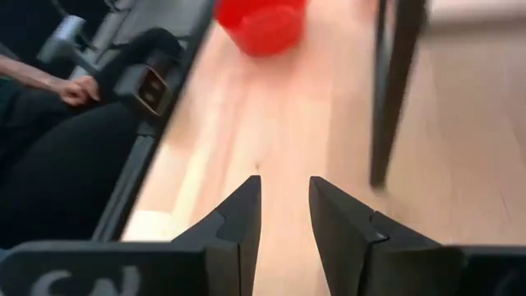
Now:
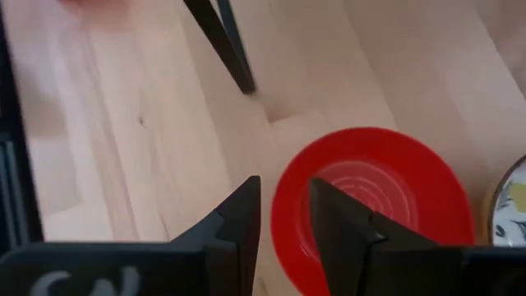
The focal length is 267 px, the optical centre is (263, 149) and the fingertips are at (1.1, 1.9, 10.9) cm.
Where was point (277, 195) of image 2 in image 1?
out of view
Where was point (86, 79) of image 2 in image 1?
[230, 115]
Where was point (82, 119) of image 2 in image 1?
[210, 145]
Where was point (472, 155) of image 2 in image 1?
out of view
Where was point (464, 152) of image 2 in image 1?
out of view
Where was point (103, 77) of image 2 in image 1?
[244, 120]
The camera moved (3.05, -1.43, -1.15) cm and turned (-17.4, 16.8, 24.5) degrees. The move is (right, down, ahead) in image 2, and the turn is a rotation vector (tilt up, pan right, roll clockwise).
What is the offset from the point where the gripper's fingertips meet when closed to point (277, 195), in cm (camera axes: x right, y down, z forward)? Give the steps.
In image 1: out of view, so can't triangulate
Depth: about 18.4 cm
Right of the camera = (x - centre x) * depth / focal length = (277 - 263) * 18.4 / 267 = 1.0 cm
Down from the camera = (y - centre y) * depth / focal length = (195 - 149) * 18.4 / 267 = 3.2 cm
Offset = (right, down, depth) - fingertips = (1.0, 3.2, 18.4) - (1.1, 1.9, 10.9) = (-0.1, 1.3, 7.5) cm
Between the fingers? no
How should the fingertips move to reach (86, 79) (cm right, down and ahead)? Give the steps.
In image 1: (230, 115)
Lens distortion: small, but the shift is too small to rely on once the turn is undone
Depth: about 27.2 cm
Right of the camera: about -18.2 cm
Down from the camera: about -7.2 cm
Offset = (right, down, depth) - fingertips = (-18.2, -7.2, 27.2) - (1.1, 1.9, 10.9) = (-19.3, -9.1, 16.3) cm
Between the fingers? no
